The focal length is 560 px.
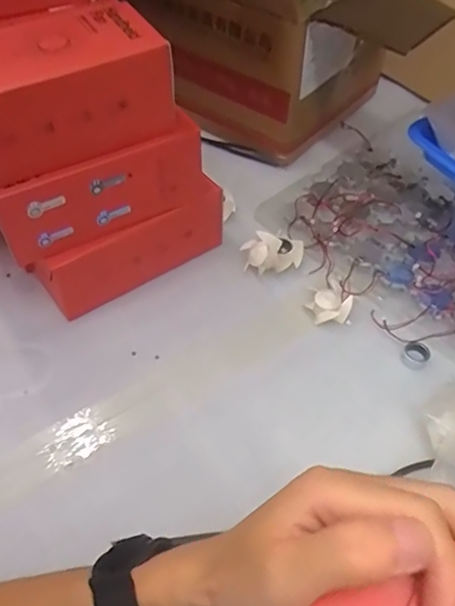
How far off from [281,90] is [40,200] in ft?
1.020

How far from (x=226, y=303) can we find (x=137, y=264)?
0.307ft

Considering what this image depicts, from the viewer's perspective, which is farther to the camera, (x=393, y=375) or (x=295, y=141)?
(x=295, y=141)

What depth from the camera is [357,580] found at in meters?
0.190

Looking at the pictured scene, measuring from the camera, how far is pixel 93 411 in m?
0.476

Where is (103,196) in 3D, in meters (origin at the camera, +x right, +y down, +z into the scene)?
(-0.106, -0.090, 0.478)

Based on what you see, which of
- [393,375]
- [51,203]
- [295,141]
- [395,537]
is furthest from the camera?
[295,141]

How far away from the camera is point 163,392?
0.488 m

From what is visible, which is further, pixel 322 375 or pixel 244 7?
pixel 244 7

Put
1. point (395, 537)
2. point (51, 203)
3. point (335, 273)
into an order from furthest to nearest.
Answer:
point (335, 273)
point (51, 203)
point (395, 537)

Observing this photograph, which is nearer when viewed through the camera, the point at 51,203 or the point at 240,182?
the point at 51,203

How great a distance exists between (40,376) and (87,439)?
0.081 metres

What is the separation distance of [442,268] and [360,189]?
0.141 m

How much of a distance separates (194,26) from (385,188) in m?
0.281

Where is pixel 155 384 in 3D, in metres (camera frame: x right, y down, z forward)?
(-0.064, 0.073, 0.492)

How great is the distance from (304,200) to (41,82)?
317 mm

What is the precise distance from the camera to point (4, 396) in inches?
18.99

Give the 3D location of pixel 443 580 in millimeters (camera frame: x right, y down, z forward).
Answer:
(75, 97, 196)

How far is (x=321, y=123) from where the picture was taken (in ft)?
2.300

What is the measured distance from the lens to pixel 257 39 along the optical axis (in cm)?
60.9

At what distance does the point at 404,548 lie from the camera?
191 mm

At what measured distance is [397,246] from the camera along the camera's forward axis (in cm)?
59.4

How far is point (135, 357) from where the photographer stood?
1.671 feet
